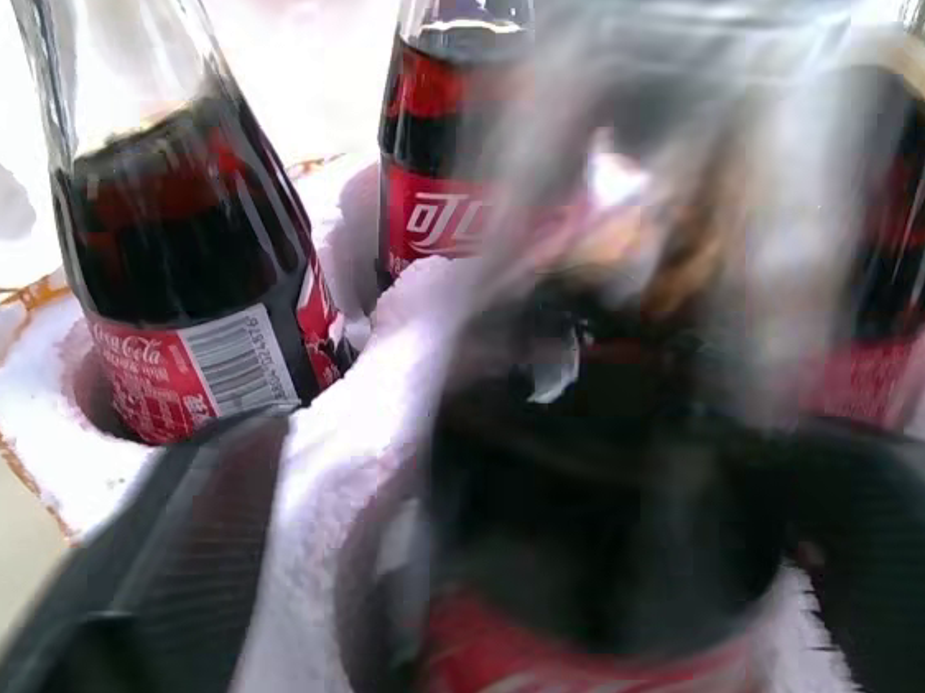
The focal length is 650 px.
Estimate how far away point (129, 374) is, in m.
0.13
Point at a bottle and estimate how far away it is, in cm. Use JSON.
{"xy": [193, 267], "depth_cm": 12.3}
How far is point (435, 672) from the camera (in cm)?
8.8
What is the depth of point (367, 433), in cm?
10.4
